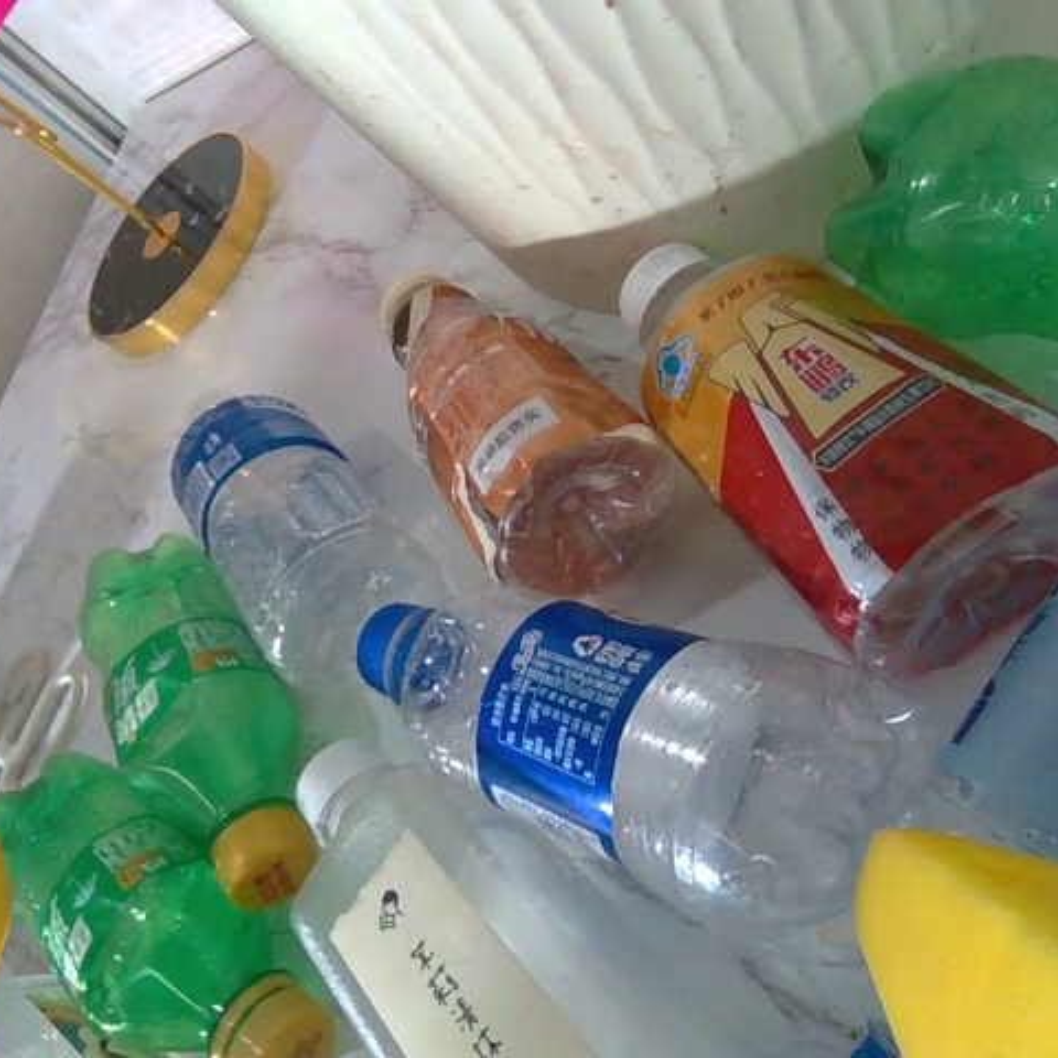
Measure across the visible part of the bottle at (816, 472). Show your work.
Real size ≈ 5.6 cm
Endpoints: (767, 551), (907, 327)
Size in pixels = √((907 - 767)² + (551 - 327)²) = 264 px
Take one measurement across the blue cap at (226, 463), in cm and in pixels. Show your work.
Real size ≈ 5.8 cm
Endpoints: (174, 497), (305, 415)
Size in pixels = √((305 - 174)² + (497 - 415)²) = 155 px
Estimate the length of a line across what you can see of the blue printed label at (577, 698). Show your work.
Real size ≈ 5.0 cm
Endpoints: (533, 819), (609, 615)
Size in pixels = √((609 - 533)² + (819 - 615)²) = 218 px
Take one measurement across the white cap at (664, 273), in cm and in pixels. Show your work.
Real size ≈ 2.6 cm
Endpoints: (626, 320), (688, 245)
Size in pixels = √((688 - 626)² + (320 - 245)²) = 97 px
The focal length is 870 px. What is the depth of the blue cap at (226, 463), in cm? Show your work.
Distance = focal length · real size / size in pixels = 870 · 5.8 / 155 = 32.6 cm
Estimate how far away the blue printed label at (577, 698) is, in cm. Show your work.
Distance = focal length · real size / size in pixels = 870 · 5.0 / 218 = 20.0 cm
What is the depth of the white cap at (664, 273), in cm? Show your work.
Distance = focal length · real size / size in pixels = 870 · 2.6 / 97 = 23.3 cm
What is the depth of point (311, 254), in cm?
45.7
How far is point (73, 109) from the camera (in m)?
0.759
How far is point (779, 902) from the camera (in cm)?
16.0
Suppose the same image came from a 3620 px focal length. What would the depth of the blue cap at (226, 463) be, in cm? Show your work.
Distance = focal length · real size / size in pixels = 3620 · 5.8 / 155 = 135.5 cm
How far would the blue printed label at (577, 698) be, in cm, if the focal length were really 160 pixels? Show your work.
Distance = focal length · real size / size in pixels = 160 · 5.0 / 218 = 3.7 cm
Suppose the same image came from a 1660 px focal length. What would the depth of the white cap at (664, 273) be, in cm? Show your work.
Distance = focal length · real size / size in pixels = 1660 · 2.6 / 97 = 44.5 cm
